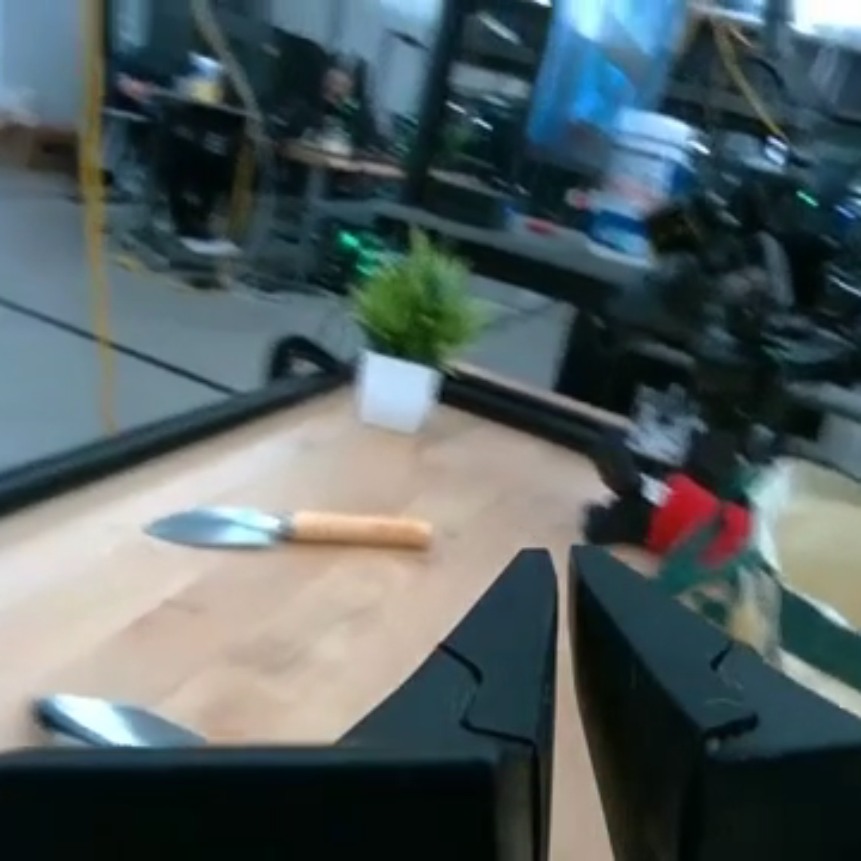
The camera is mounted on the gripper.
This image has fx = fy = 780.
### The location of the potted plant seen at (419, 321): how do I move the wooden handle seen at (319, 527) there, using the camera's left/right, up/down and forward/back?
Right by 4.8 centimeters, up by 15.5 centimeters, forward by 17.8 centimeters

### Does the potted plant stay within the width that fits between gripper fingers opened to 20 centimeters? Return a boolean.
True

